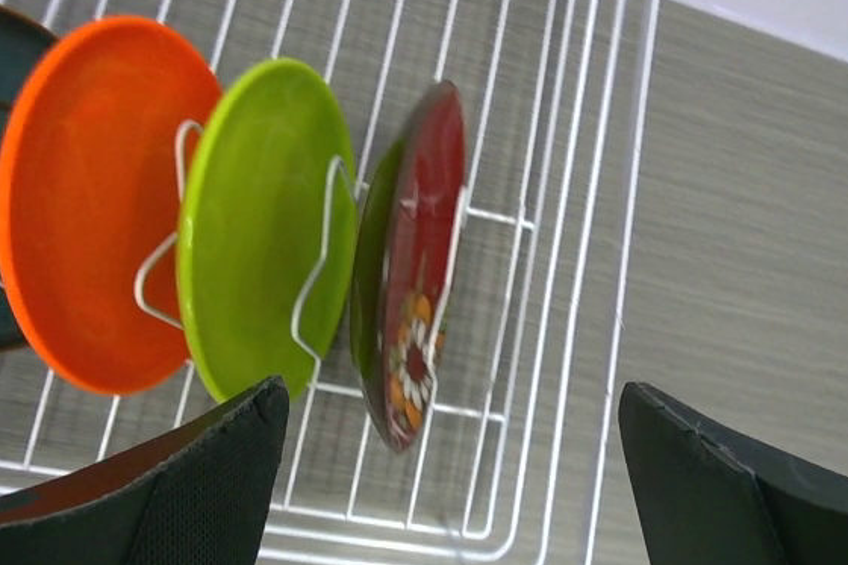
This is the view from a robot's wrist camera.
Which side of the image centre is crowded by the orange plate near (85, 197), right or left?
left
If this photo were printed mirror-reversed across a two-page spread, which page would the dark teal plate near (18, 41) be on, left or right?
right
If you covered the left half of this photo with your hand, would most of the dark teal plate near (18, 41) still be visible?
no
